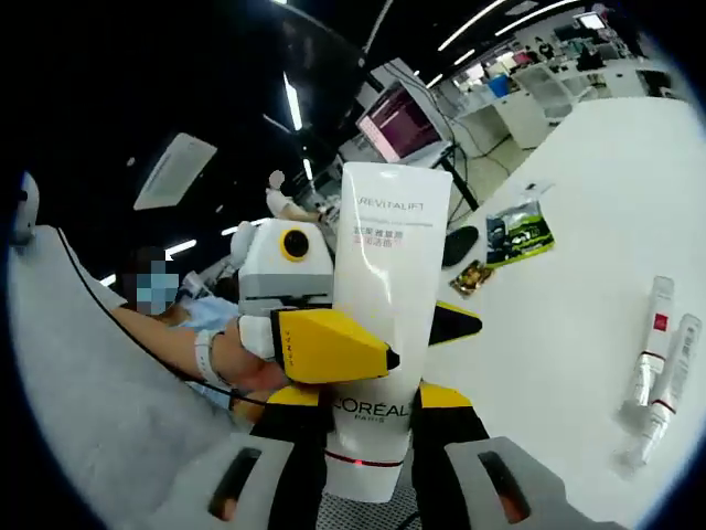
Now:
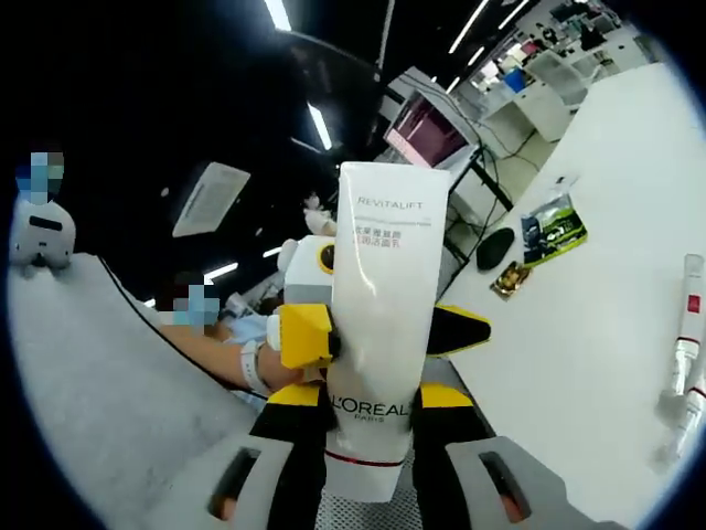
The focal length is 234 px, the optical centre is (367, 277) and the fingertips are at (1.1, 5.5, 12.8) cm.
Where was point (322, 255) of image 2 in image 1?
[285, 241]
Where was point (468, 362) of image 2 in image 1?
[432, 359]
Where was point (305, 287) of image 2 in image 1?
[270, 277]
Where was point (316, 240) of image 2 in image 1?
[278, 224]
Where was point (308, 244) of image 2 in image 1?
[270, 228]
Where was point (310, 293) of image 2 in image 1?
[276, 282]
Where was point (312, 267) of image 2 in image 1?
[277, 255]
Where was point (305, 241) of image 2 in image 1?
[266, 224]
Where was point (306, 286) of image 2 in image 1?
[271, 275]
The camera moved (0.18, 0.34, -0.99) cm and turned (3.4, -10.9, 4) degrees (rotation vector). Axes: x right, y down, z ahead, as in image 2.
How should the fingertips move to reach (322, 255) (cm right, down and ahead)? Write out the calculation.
Match in image 1: (285, 241)
Lens distortion: small
With the camera's turn undone = (285, 241) rotated by (-3.4, 10.9, -4) degrees = (331, 260)
Disparity in x = 331 - 322 = 9 px, too small to triangulate
Depth by eye ≈ 18.8 cm
Right of the camera = (x - centre x) * depth / focal length = (322 - 367) * 18.8 / 234 = -3.6 cm
Down from the camera = (y - centre y) * depth / focal length = (255 - 277) * 18.8 / 234 = -1.8 cm
Offset = (right, down, depth) - fingertips = (-3.6, -1.8, 18.8) - (1.1, 5.5, 12.8) = (-4.7, -7.3, 6.0) cm
Would the fingertips close on that exact spot? no
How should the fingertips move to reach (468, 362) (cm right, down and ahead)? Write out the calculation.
Match in image 1: (432, 359)
Lens distortion: too large to triangulate
Depth by eye ≈ 26.9 cm
Right of the camera ≈ 13.1 cm
Down from the camera ≈ 11.1 cm
Offset = (right, down, depth) - fingertips = (13.1, 11.1, 26.9) - (1.1, 5.5, 12.8) = (12.0, 5.6, 14.1) cm
Would the fingertips close on that exact spot? no
